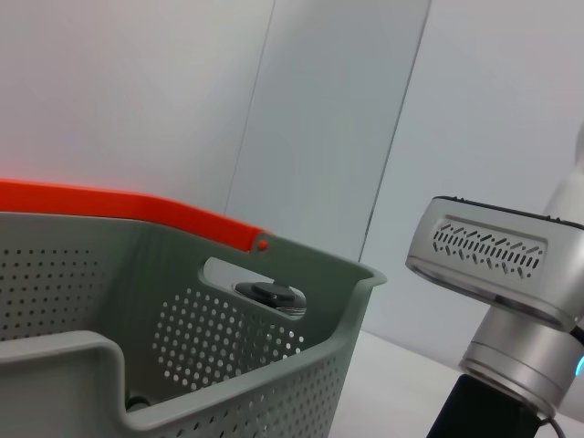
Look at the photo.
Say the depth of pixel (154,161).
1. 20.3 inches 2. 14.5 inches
1. 20.3 inches
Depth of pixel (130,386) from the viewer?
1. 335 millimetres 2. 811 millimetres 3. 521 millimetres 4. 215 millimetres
3. 521 millimetres
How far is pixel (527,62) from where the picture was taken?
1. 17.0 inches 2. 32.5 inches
2. 32.5 inches
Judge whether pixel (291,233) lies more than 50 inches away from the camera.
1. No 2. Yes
1. No
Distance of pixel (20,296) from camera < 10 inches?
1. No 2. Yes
1. No
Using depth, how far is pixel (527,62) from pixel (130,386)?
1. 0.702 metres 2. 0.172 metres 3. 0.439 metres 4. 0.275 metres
1. 0.702 metres
